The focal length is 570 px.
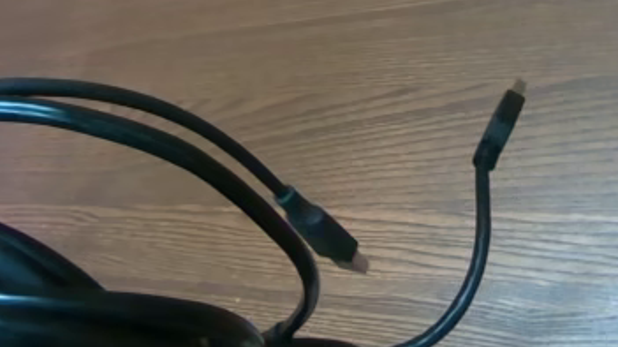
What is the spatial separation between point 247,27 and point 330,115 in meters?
0.173

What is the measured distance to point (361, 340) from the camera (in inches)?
17.75

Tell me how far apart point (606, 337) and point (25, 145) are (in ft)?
2.210

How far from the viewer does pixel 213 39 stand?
2.192 feet

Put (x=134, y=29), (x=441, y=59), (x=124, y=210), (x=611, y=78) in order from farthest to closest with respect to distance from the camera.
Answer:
(x=134, y=29) > (x=124, y=210) > (x=441, y=59) > (x=611, y=78)

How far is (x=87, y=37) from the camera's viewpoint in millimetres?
780

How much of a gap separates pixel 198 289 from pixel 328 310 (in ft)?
0.439

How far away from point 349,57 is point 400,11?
2.72 inches

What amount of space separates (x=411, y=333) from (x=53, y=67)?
593 mm

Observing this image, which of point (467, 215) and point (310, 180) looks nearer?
point (467, 215)

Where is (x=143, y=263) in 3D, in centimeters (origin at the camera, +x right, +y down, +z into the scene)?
(-15.5, 8.5, 58.6)

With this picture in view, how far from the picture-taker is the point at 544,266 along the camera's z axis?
0.403m

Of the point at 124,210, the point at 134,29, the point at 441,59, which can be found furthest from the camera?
the point at 134,29

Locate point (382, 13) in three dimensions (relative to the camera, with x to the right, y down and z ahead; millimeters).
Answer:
(76, -163, 568)

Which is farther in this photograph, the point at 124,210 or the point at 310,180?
the point at 124,210

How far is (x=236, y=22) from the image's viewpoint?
0.663 metres

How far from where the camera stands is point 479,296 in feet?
1.373

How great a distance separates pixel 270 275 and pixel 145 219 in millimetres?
165

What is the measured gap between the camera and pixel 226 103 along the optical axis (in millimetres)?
620

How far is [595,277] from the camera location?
1.258 ft

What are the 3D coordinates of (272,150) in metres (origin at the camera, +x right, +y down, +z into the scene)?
(-0.033, -0.023, 0.567)

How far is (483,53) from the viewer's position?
49.5 cm

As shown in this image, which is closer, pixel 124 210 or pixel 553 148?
pixel 553 148
